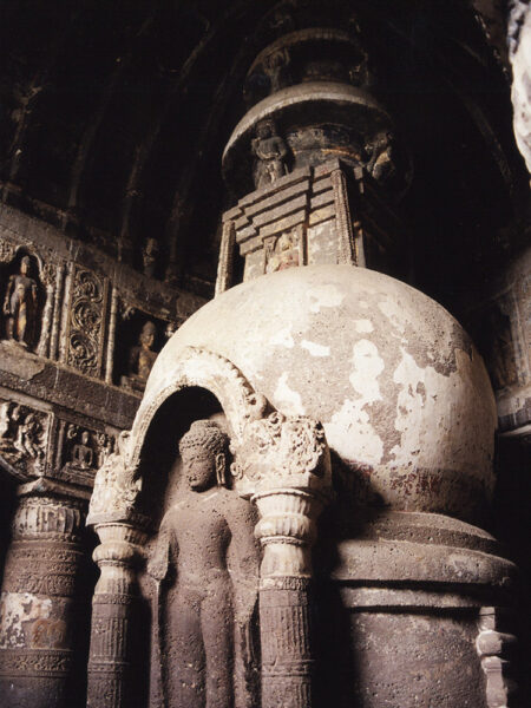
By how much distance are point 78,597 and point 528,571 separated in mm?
3701

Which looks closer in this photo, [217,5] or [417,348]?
[417,348]

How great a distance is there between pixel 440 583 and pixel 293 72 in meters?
5.26

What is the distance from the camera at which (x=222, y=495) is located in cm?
362

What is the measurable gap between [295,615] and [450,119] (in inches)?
258

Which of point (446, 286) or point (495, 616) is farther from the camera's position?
point (446, 286)

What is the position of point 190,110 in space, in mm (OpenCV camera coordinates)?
(-913, -2967, 8266)

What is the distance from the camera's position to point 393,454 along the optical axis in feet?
11.7

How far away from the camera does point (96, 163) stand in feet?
24.9

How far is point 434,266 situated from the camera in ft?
25.6

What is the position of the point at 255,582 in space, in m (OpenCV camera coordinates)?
(-0.05, 1.14, 3.38)

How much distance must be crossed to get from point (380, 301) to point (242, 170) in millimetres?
3072

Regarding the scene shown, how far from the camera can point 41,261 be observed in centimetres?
667

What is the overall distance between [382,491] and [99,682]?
174 centimetres

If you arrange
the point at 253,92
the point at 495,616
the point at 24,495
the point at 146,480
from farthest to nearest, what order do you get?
1. the point at 253,92
2. the point at 24,495
3. the point at 146,480
4. the point at 495,616

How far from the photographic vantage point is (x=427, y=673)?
308 centimetres

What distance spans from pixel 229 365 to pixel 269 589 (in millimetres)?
1190

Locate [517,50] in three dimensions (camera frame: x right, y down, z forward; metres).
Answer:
(0.58, -0.70, 1.56)

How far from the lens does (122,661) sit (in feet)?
11.5

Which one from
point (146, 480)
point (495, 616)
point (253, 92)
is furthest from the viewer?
point (253, 92)

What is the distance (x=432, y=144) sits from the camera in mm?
7941

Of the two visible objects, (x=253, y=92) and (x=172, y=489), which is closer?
(x=172, y=489)

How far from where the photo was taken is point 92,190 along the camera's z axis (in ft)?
24.8
